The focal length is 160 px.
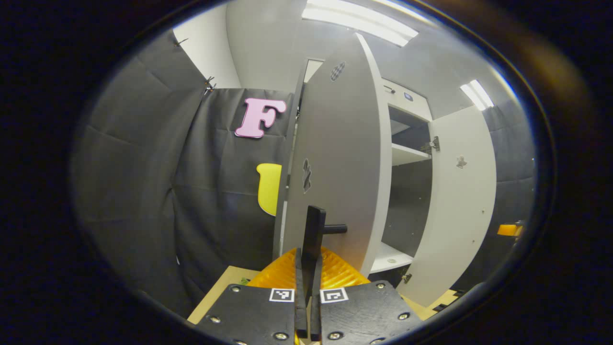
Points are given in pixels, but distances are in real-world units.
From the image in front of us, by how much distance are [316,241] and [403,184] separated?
1.435 ft

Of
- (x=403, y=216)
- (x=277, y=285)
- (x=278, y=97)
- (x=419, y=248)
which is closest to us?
(x=277, y=285)

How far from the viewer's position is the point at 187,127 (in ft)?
2.13

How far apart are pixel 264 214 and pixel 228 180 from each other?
251 millimetres

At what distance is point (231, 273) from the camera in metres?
0.51

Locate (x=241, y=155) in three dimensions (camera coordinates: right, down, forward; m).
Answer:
(-0.320, -0.113, 0.709)

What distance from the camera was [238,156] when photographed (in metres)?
0.70

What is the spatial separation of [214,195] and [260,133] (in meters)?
0.43

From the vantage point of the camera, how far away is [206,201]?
0.60m

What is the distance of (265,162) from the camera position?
0.73 metres

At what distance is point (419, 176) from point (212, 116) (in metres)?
1.02

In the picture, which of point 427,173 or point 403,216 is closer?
point 427,173

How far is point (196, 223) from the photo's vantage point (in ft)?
1.85

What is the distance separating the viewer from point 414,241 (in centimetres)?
32.3

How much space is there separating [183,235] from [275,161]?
0.66 m

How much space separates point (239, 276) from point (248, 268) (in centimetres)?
8.9

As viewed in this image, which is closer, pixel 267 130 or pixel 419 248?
pixel 419 248

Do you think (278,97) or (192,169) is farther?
(278,97)

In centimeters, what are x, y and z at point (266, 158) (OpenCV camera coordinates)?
(-19.6, -9.4, 73.9)

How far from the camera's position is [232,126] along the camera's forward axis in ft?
2.39

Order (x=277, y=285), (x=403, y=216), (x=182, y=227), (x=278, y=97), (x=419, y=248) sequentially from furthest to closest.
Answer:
(x=278, y=97) → (x=182, y=227) → (x=403, y=216) → (x=419, y=248) → (x=277, y=285)

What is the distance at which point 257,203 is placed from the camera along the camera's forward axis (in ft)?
2.22

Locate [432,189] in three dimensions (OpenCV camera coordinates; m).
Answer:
(0.337, 0.042, 0.301)
